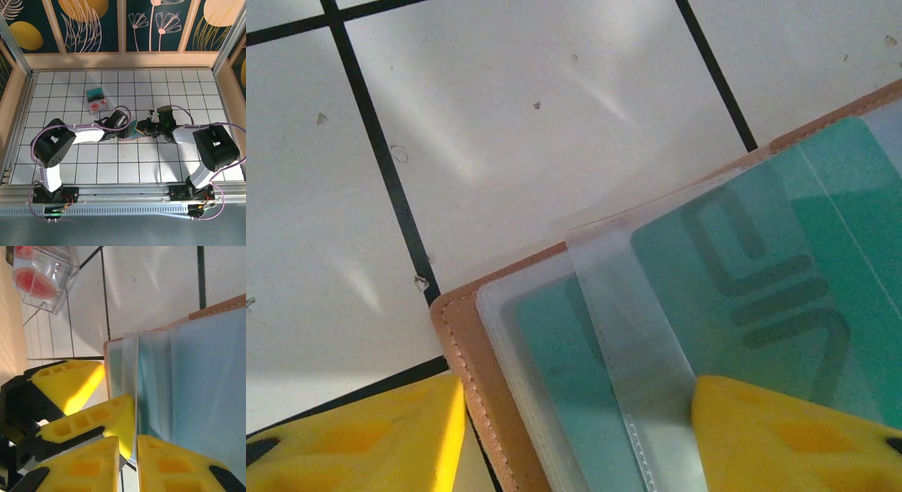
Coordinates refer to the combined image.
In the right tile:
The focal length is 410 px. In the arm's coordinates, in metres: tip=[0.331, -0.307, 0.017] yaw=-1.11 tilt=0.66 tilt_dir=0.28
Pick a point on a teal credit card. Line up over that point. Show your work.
Teal credit card: pixel (778, 257)
Where the gripper would land: (578, 395)
Offset right in the image ≈ 0.050 m
Offset up in the image ≈ 0.032 m
Image right, in the arm's axes = (cos(yaw), sin(yaw)) = (cos(-1.11), sin(-1.11)) = (0.445, -0.896)
Image up, in the arm's axes = (-sin(yaw), cos(yaw)) = (0.896, 0.445)
Move = offset right × image right + offset up × image up = 0.050 × (0.445, -0.896) + 0.032 × (0.896, 0.445) = (0.051, -0.031) m
Target = tip + move = (0.331, -0.307) + (0.051, -0.031) = (0.382, -0.338) m
Distance to move = √(0.051² + (-0.031)²) = 0.060 m
Lined up to begin with (within 0.02 m)? 0.060 ≥ 0.02, so no
